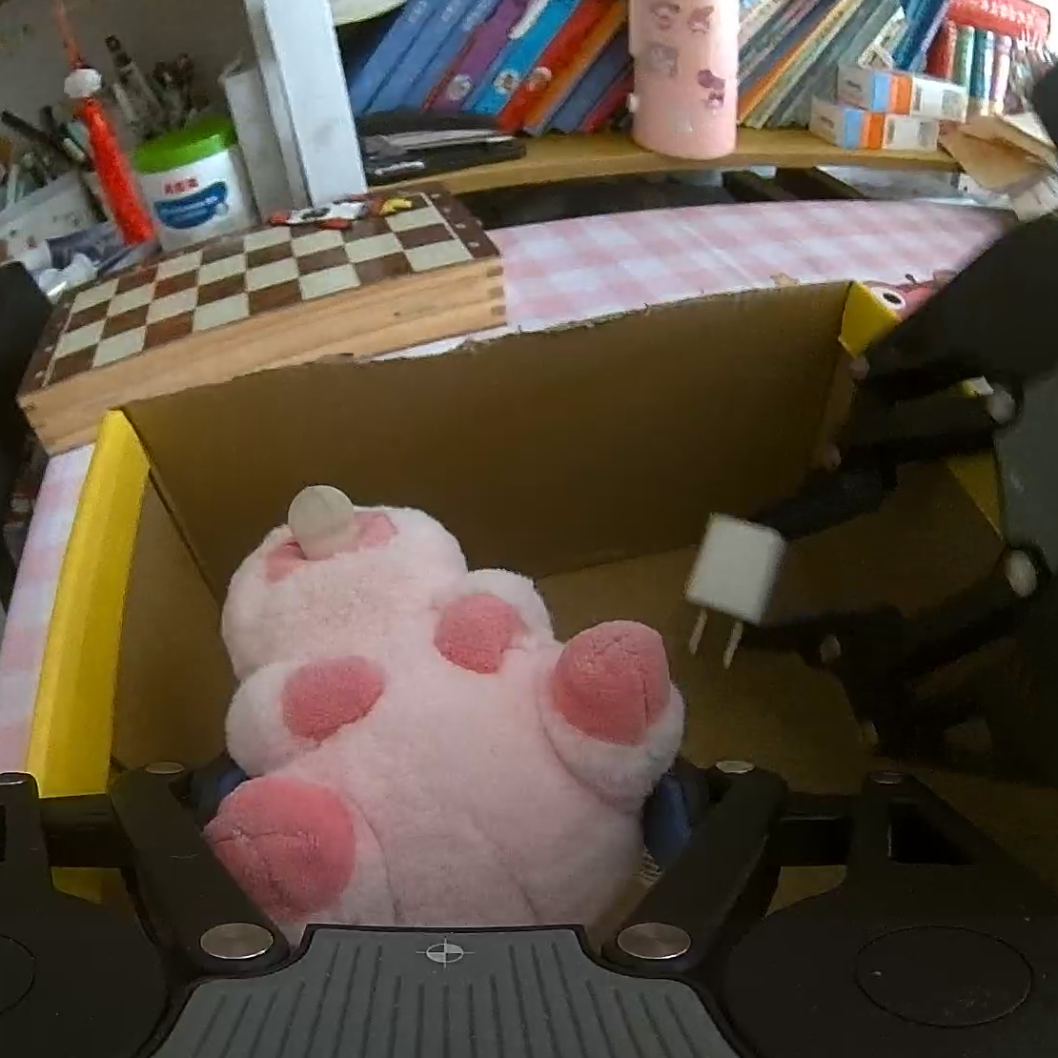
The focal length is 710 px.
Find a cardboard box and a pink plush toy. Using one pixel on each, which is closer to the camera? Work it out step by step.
Cardboard box: at (494, 437), depth ≈ 22.3 cm
Pink plush toy: at (437, 695), depth ≈ 10.7 cm
Depths: 10.7 < 22.3
Answer: pink plush toy
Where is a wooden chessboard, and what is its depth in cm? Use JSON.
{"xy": [274, 295], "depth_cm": 36.3}
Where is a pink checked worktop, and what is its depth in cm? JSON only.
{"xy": [684, 247], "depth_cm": 44.6}
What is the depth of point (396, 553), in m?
0.13
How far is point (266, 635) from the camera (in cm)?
12.3
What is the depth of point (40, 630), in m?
0.29
